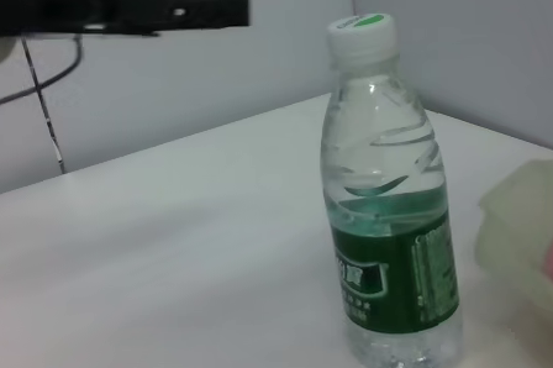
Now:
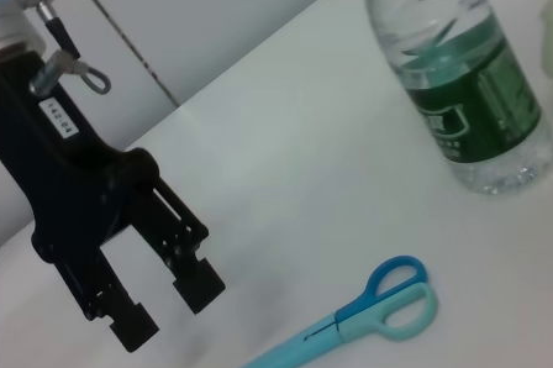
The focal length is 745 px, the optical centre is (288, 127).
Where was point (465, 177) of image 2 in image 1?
[361, 345]
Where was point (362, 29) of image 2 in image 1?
[285, 162]
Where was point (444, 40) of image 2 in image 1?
[390, 192]
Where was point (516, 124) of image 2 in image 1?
[434, 305]
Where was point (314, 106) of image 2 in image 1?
[214, 221]
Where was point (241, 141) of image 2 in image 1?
[124, 232]
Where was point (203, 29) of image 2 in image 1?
[124, 107]
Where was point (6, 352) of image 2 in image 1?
out of view
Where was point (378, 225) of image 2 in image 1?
out of view
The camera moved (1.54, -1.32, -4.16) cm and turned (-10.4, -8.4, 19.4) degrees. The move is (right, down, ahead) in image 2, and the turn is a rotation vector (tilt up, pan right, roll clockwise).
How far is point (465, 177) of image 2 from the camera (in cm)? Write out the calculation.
Match in image 1: (361, 345)
Lens distortion: small
Without the rotation = (361, 345) rotated by (10.4, 8.4, -19.4) degrees = (514, 156)
Disparity in x = 514 − 465 = 49 px
Pixels from centre = 514 − 288 = 226 px
Depth = (focal length × move right − pixels from centre × move ahead) ÷ disparity = (745 × 1.54 − 226 × (-4.16)) ÷ 49 = (1147.3 − (-940.16)) ÷ 49 = 2087.46 ÷ 49 = 42.6 cm
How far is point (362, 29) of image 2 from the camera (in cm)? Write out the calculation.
Match in image 1: (285, 162)
Lens distortion: small
Without the rotation = (285, 162) rotated by (10.4, 8.4, -19.4) degrees = (383, 8)
Disparity in x = 383 − 362 = 21 px
Pixels from centre = 383 − 288 = 95 px
Depth = (focal length × move right − pixels from centre × move ahead) ÷ disparity = (745 × 1.54 − 95 × (-4.16)) ÷ 21 = (1147.3 − (-395.2)) ÷ 21 = 1542.5 ÷ 21 = 73.5 cm
